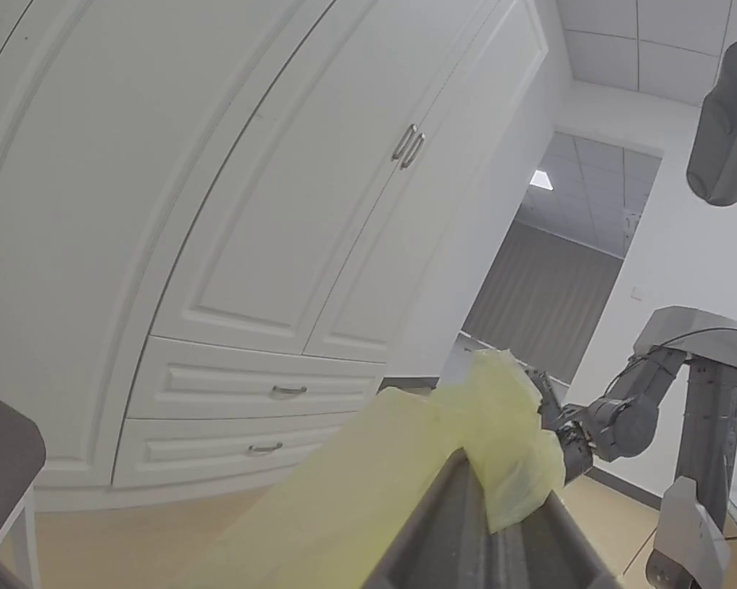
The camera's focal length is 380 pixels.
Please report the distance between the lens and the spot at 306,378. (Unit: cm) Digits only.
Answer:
104.2
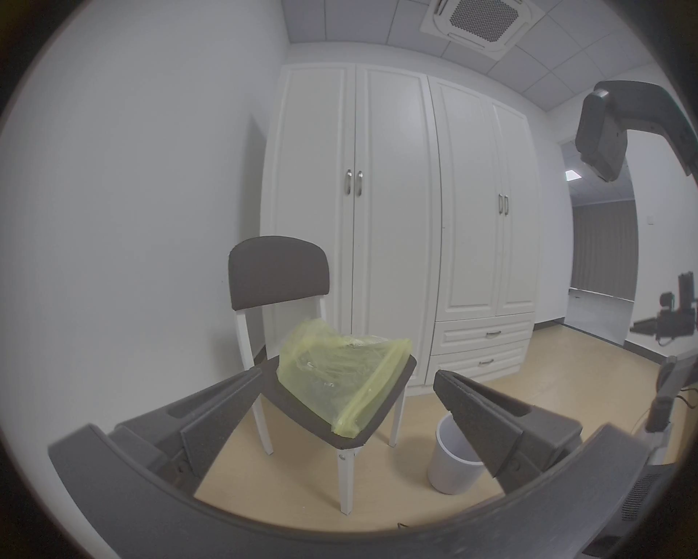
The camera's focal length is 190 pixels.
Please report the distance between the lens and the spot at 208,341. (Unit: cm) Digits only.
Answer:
66.2
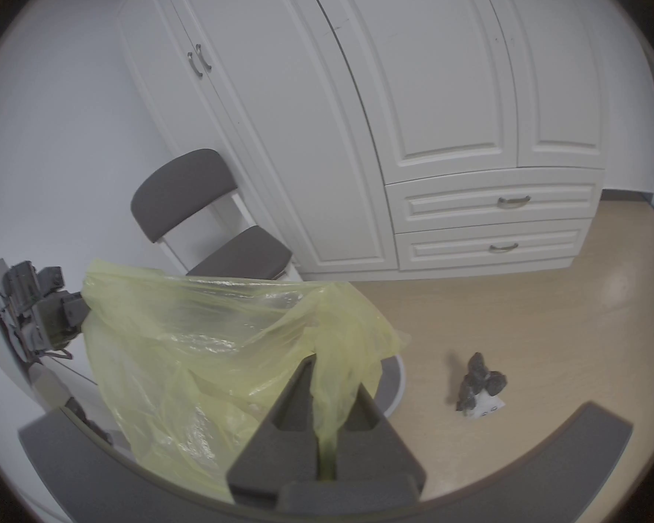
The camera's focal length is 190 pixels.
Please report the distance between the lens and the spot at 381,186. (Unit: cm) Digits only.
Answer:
54.3
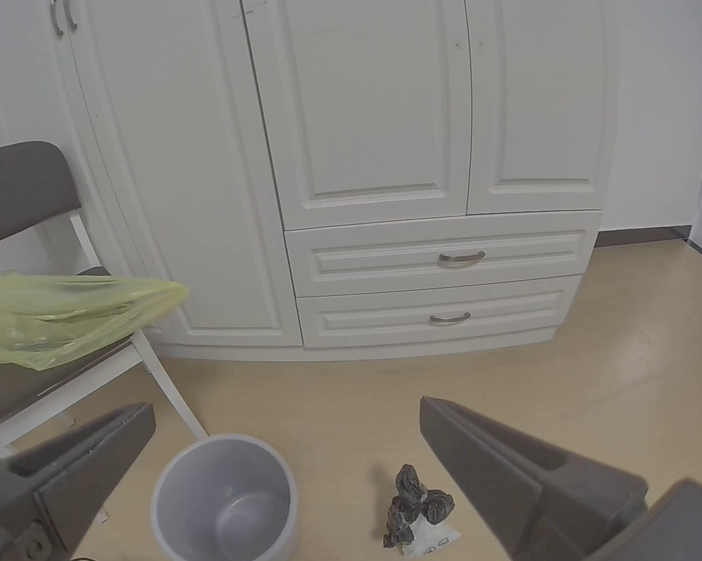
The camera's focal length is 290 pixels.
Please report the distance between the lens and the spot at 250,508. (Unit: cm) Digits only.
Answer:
50.5
